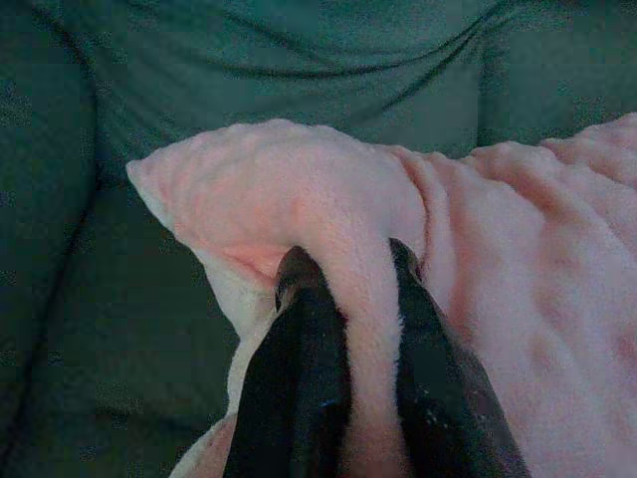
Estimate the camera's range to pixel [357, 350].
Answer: approx. 6.1 cm
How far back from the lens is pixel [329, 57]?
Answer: approx. 42.4 cm
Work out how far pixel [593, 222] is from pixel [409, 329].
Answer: approx. 9.1 cm
